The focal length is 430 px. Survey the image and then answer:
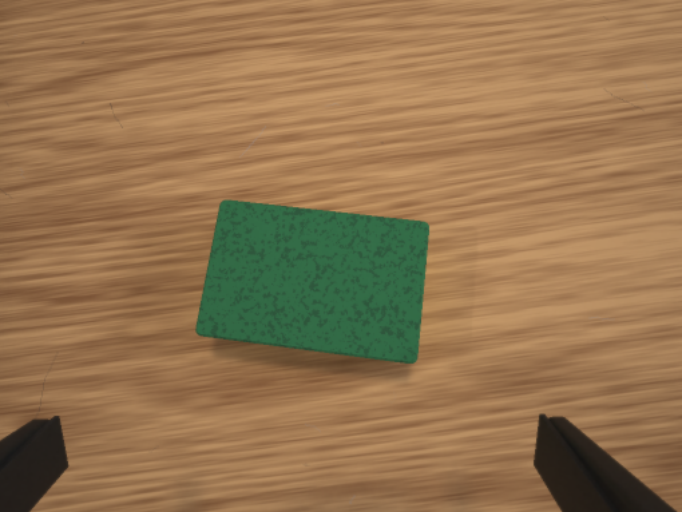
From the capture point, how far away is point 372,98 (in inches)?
9.48

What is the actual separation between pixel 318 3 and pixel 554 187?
171 millimetres

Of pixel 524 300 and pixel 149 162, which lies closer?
pixel 524 300

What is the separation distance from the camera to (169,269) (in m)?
0.225

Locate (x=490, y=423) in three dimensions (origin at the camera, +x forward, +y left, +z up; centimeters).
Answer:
(20.3, -7.0, -7.9)

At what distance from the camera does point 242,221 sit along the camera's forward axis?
0.197 metres

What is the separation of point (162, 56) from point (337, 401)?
217mm

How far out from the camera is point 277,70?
0.811 feet

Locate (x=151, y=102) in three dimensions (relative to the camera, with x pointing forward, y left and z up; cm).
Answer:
(24.6, 10.8, 8.8)

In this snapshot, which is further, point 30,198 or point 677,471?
point 30,198

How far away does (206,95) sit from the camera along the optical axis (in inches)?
9.67

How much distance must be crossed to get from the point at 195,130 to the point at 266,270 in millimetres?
103

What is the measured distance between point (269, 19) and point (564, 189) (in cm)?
19.2

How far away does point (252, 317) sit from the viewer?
0.614ft

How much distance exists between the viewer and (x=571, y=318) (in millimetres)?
211

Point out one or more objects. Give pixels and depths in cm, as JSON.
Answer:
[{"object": "sponge", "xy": [316, 281], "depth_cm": 18.9}]

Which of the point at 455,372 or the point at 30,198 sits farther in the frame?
the point at 30,198

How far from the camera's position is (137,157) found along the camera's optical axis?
0.785 ft
